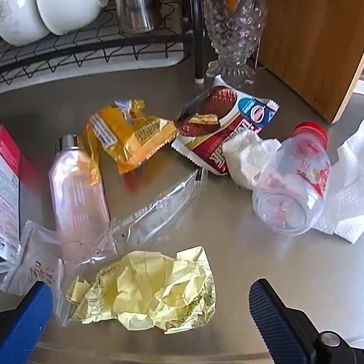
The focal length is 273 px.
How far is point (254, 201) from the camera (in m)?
0.212
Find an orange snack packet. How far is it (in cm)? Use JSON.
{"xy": [132, 134], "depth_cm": 23.9}
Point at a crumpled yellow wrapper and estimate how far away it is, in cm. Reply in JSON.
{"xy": [150, 293], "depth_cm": 16.6}
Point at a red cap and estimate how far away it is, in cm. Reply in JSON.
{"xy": [314, 130], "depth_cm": 22.2}
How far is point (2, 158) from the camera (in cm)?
25.2
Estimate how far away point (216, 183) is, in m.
0.255
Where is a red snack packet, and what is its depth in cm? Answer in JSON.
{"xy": [221, 130], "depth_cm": 25.2}
